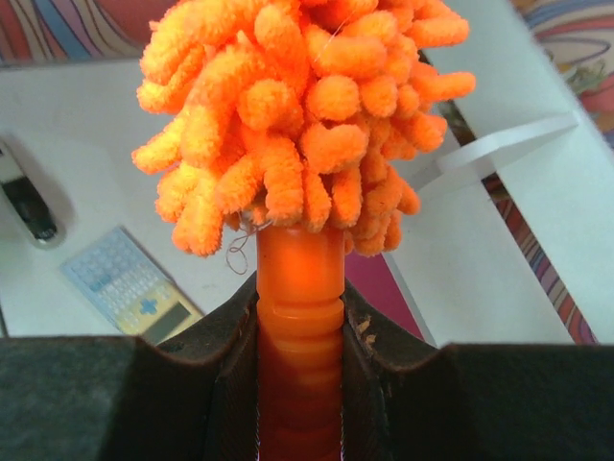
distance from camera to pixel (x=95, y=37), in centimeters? 59.8 cm.
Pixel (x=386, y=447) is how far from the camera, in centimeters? 6.1 cm.
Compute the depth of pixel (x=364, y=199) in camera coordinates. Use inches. 4.0 in.
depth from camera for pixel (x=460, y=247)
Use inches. 13.7 in.
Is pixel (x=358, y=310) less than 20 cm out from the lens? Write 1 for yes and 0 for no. 1
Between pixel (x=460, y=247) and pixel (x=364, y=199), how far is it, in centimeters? 28.0 cm.
